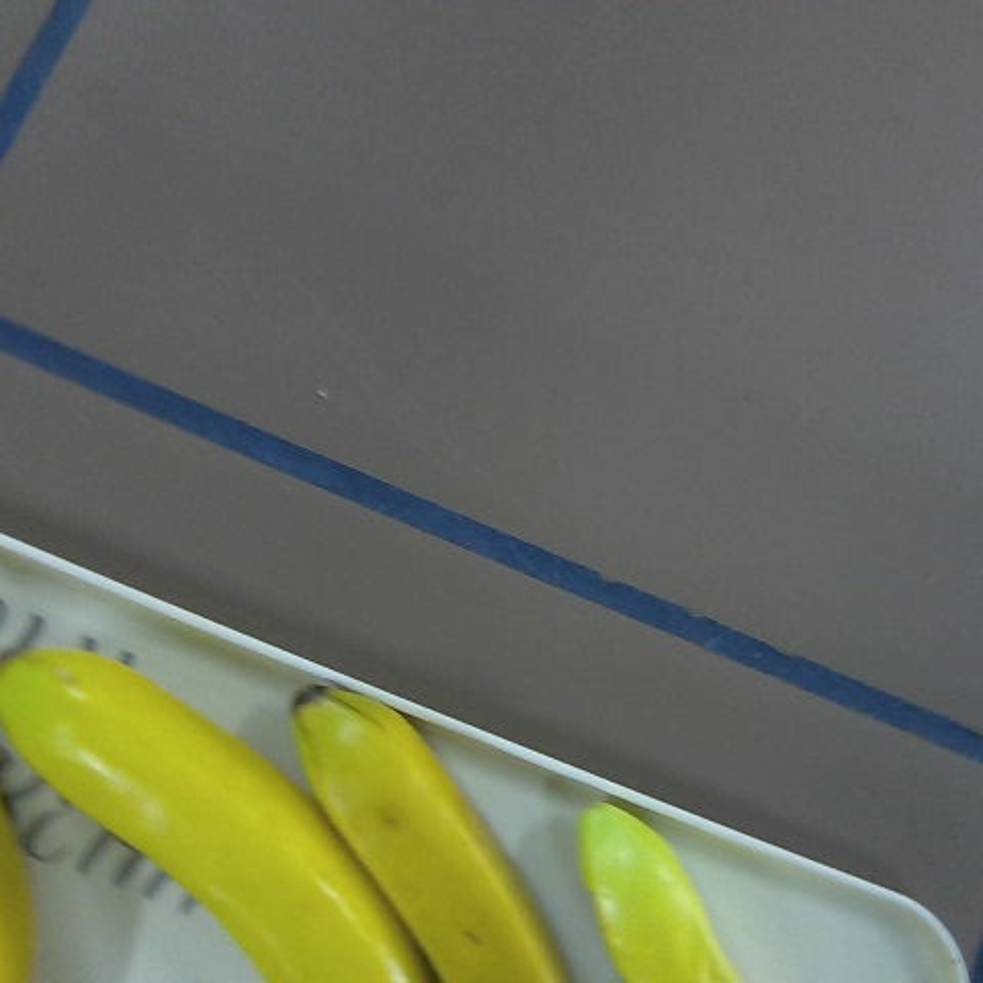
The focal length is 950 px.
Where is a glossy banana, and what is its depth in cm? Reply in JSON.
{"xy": [392, 799], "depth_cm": 27.0}
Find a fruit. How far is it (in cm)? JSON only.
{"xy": [656, 930], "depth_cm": 28.5}
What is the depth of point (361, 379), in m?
0.32
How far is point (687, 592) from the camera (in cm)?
32.1
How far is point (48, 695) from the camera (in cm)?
26.3
